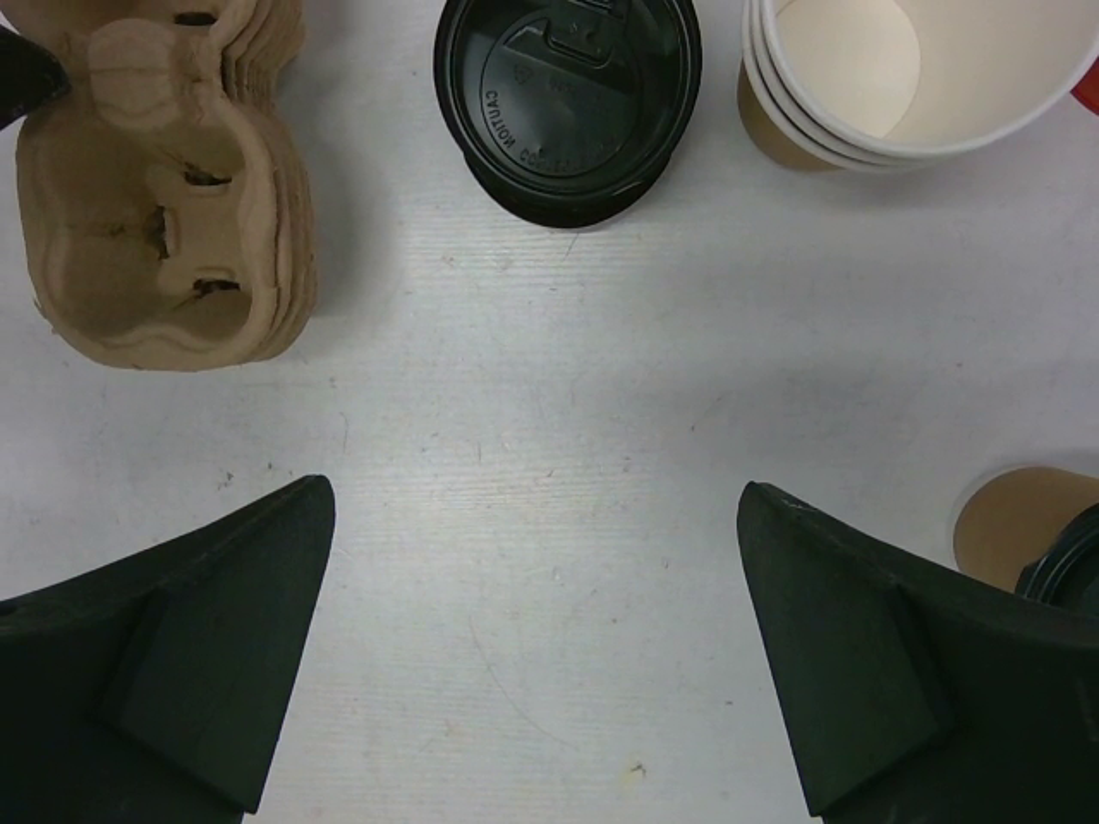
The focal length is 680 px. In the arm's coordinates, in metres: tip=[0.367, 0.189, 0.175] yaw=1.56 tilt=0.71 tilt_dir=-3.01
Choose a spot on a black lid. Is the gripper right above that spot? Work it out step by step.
Black lid: pixel (567, 95)
Where the gripper would land: (584, 388)
Error right in the picture ≈ -0.003 m
Error up in the picture ≈ 0.115 m
Picture right, in the arm's axes = (cos(yaw), sin(yaw)) = (cos(1.56), sin(1.56)) = (0.011, 1.000)
Picture up, in the arm's axes = (-sin(yaw), cos(yaw)) = (-1.000, 0.011)
Move = error right * picture right + error up * picture up = -0.003 * (0.011, 1.000) + 0.115 * (-1.000, 0.011) = (-0.115, -0.002) m
Goal = tip + move = (0.367, 0.189) + (-0.115, -0.002) = (0.252, 0.187) m
Length of the move = sqrt((-0.115)^2 + (-0.002)^2) = 0.115 m
Lined up (within 0.02 m)? 0.115 >= 0.02, so no
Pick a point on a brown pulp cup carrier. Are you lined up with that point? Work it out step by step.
Brown pulp cup carrier: pixel (165, 205)
Where the gripper would land: (584, 388)
Error right in the picture ≈ -0.180 m
Error up in the picture ≈ 0.081 m
Picture right, in the arm's axes = (cos(yaw), sin(yaw)) = (cos(1.56), sin(1.56)) = (0.011, 1.000)
Picture up, in the arm's axes = (-sin(yaw), cos(yaw)) = (-1.000, 0.011)
Move = error right * picture right + error up * picture up = -0.180 * (0.011, 1.000) + 0.081 * (-1.000, 0.011) = (-0.083, -0.179) m
Goal = tip + move = (0.367, 0.189) + (-0.083, -0.179) = (0.284, 0.010) m
Length of the move = sqrt((-0.083)^2 + (-0.179)^2) = 0.197 m
Lined up (within 0.02 m)? 0.197 >= 0.02, so no
